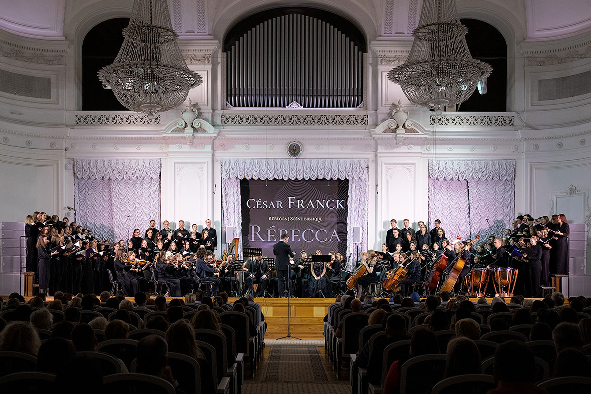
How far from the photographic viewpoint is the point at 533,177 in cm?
1675

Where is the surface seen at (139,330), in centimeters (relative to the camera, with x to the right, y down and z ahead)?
(-121, 104, 466)

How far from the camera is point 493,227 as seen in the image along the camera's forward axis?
16.8m

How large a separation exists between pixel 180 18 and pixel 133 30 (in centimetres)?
500

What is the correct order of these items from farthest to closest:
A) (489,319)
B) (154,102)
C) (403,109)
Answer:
(403,109)
(154,102)
(489,319)

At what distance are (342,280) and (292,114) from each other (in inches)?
202

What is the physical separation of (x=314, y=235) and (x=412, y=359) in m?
13.3

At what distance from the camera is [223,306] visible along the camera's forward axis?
25.8 feet

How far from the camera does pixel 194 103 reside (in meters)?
16.6

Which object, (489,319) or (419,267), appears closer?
(489,319)

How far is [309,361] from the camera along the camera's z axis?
8291 mm

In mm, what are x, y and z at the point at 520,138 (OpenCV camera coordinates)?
(6289, -1626, 16763)

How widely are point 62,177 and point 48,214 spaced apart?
1079 millimetres

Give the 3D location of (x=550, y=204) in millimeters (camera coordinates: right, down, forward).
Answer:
(7071, 194, 16592)

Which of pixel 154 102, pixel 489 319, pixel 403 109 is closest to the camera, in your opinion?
pixel 489 319

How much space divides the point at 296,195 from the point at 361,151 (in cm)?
224

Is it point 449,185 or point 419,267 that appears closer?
point 419,267

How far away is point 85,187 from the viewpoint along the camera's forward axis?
16.9 meters

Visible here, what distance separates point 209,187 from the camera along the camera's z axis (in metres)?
16.7

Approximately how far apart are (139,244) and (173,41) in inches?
207

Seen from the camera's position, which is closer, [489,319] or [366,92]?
[489,319]

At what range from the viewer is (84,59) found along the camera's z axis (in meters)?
17.8

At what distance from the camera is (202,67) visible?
16.9 metres
